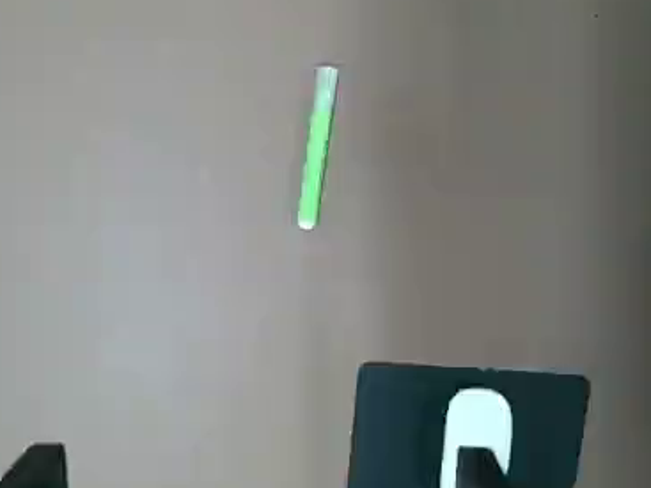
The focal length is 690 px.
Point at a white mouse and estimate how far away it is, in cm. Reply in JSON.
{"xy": [479, 416], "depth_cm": 60.0}
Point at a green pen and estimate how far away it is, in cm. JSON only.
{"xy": [325, 75], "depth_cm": 56.2}
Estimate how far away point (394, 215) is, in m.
0.585
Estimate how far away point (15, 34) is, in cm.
55.5
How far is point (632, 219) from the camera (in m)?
0.587
